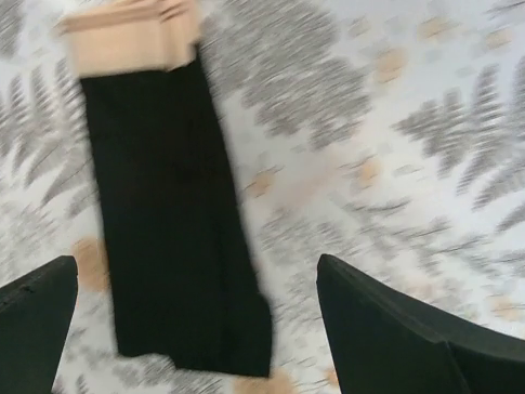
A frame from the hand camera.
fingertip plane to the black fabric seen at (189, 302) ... 5.3 centimetres
